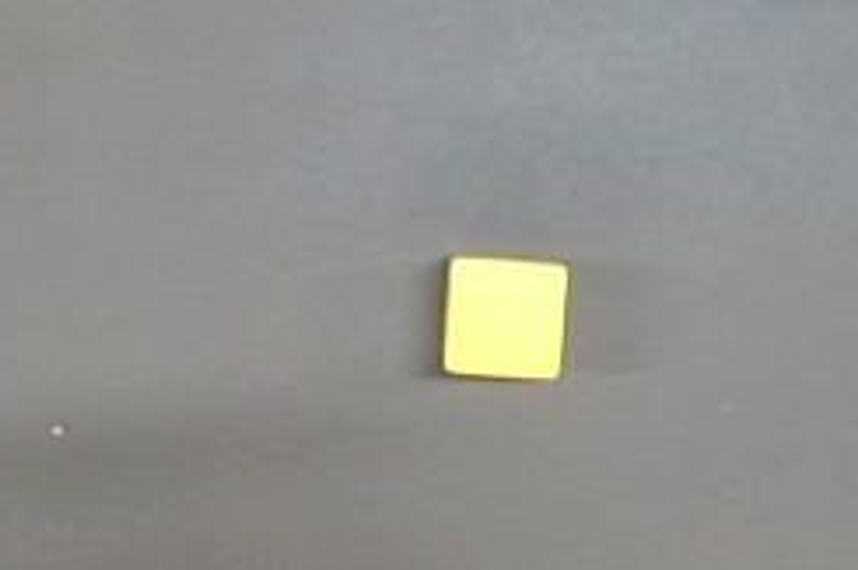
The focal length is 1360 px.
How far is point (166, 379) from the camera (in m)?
0.63
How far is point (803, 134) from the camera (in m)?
0.61
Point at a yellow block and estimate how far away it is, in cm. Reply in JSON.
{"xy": [502, 316], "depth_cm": 57.5}
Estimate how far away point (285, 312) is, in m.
0.62
